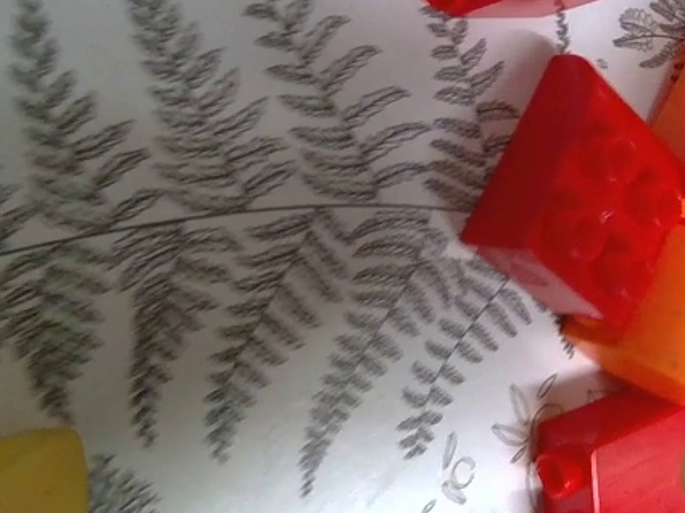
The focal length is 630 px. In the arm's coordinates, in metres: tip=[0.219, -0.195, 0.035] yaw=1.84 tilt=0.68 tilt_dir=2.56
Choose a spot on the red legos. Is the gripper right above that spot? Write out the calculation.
Red legos: pixel (579, 192)
Spot straight below the gripper: (318, 405)
Offset right in the picture ≈ 0.043 m
Offset up in the picture ≈ 0.037 m
Picture right, in the arm's axes = (cos(yaw), sin(yaw)) = (cos(1.84), sin(1.84)) = (-0.266, 0.964)
Picture up, in the arm's axes = (-sin(yaw), cos(yaw)) = (-0.964, -0.266)
Move = offset right · picture right + offset up · picture up = 0.043 · (-0.266, 0.964) + 0.037 · (-0.964, -0.266) = (-0.047, 0.032) m
New position = tip + move = (0.219, -0.195) + (-0.047, 0.032) = (0.172, -0.163) m
Length of the move = √((-0.047)² + 0.032²) = 0.057 m
Lined up (within 0.02 m)? 0.057 ≥ 0.02, so no
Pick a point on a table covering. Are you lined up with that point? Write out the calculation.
Table covering: pixel (178, 234)
Spot straight below the gripper: (318, 405)
Offset right in the picture ≈ -0.024 m
Offset up in the picture ≈ 0.032 m
Picture right, in the arm's axes = (cos(yaw), sin(yaw)) = (cos(1.84), sin(1.84)) = (-0.266, 0.964)
Picture up, in the arm's axes = (-sin(yaw), cos(yaw)) = (-0.964, -0.266)
Move = offset right · picture right + offset up · picture up = -0.024 · (-0.266, 0.964) + 0.032 · (-0.964, -0.266) = (-0.024, -0.032) m
New position = tip + move = (0.219, -0.195) + (-0.024, -0.032) = (0.195, -0.227) m
Length of the move = √((-0.024)² + (-0.032)²) = 0.040 m
Lined up (within 0.02 m)? 0.040 ≥ 0.02, so no
